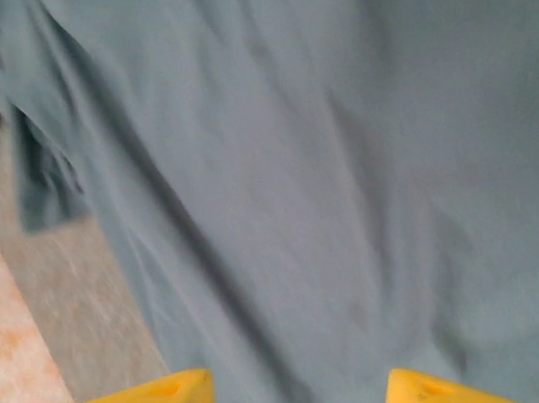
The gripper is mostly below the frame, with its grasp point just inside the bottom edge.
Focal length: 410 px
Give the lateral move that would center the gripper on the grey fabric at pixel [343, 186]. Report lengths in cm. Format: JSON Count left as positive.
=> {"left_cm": -2.3}
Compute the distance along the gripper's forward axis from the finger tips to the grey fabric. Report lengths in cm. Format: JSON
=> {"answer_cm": 13.0}
